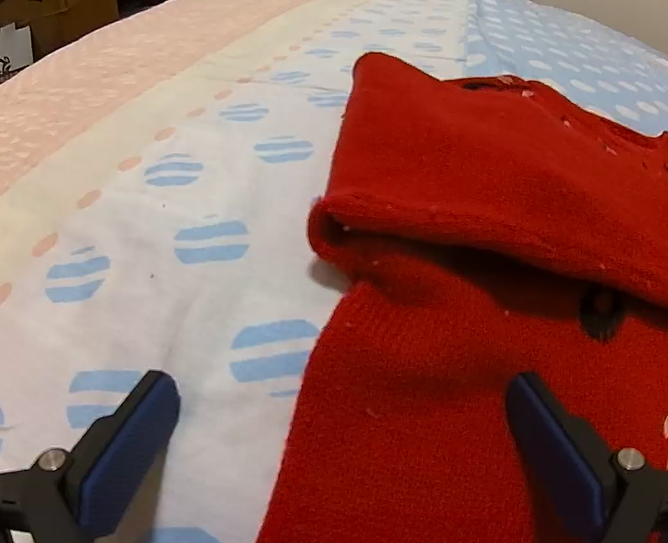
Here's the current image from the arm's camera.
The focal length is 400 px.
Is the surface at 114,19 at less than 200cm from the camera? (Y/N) Y
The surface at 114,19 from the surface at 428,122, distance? My estimate is 185.7cm.
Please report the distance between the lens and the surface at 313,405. The camera is 9.7cm from the surface at 313,405.
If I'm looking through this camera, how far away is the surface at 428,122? Looks like 15.5cm.
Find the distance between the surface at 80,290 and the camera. About 12.6cm.
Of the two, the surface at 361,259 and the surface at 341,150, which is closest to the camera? Looks like the surface at 361,259.
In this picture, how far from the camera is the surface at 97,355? Its depth is about 11.0cm.
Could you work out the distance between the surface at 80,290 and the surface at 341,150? About 11.5cm apart.
